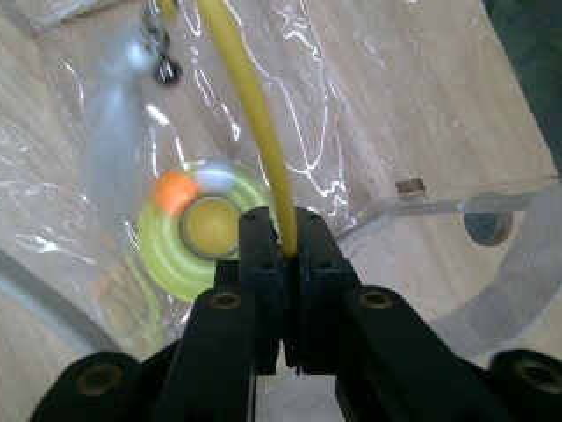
> Tell me the distance from the viewpoint to the small metal clip at pixel <165, 60>. Use mm.
274 mm
> Which is the closer of the two, the spot at <453, 153> or the spot at <23, 57>?
the spot at <23, 57>
> Estimate the distance between the camera and the spot at <496, 243>. Use mm.
347 mm
> So how far is the spot at <64, 291> from the small metal clip at pixel <165, 60> (mm)?
181 mm
> Distance to the spot at <483, 174> exceeds distance to the spot at <25, 229> by how much (mm)?
95 mm
> what depth is the spot at <64, 291> at
Use mm.
255 mm
> The spot at <453, 153> to the spot at <496, 243>, how far (mm)?
87 mm
